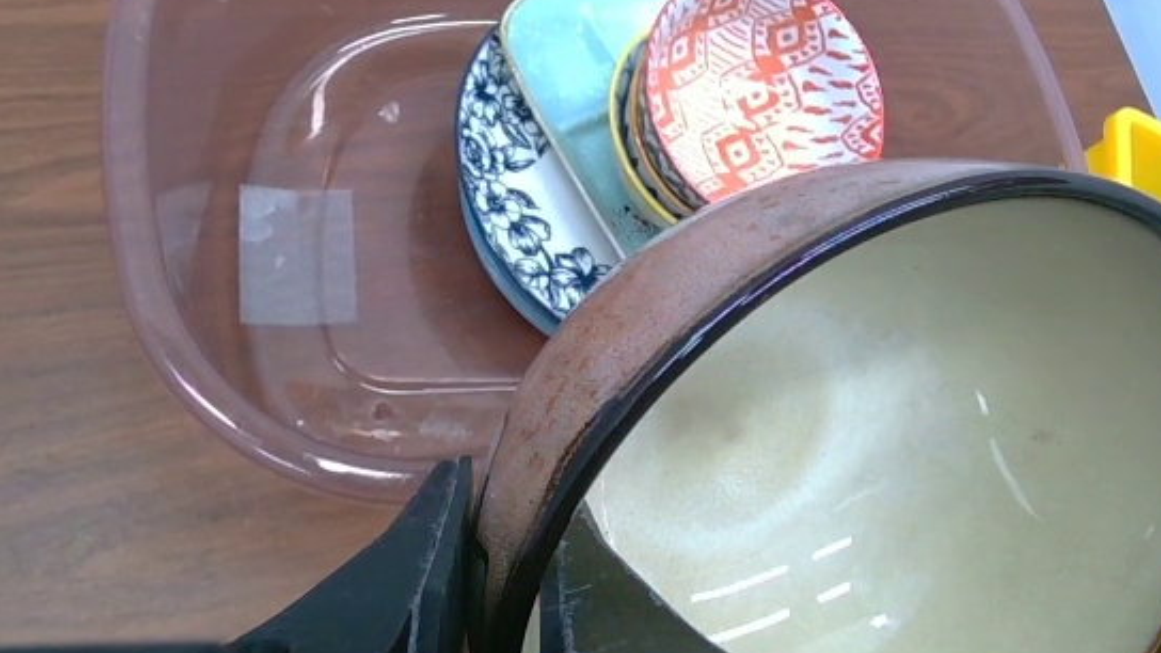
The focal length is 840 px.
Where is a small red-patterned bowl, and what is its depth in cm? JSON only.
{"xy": [767, 75], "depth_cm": 39.7}
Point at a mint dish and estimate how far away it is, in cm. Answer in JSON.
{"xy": [575, 69], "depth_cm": 43.0}
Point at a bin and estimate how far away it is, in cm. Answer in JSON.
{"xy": [225, 112], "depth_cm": 42.9}
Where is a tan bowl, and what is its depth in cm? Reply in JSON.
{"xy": [884, 451], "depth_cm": 17.1}
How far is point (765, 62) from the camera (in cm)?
39.5
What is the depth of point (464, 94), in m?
0.40
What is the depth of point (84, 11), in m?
0.42
